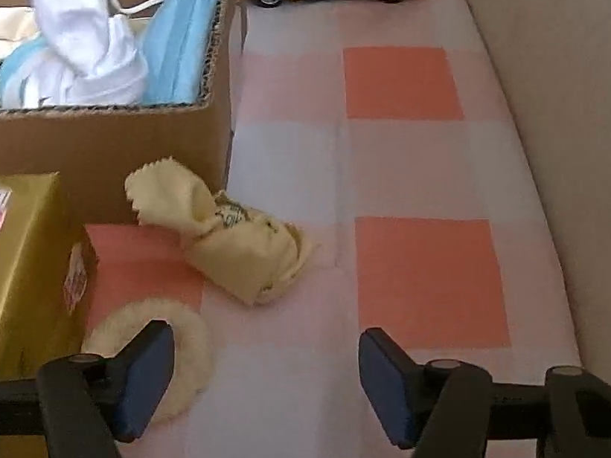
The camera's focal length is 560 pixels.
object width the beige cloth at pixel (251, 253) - 3 cm
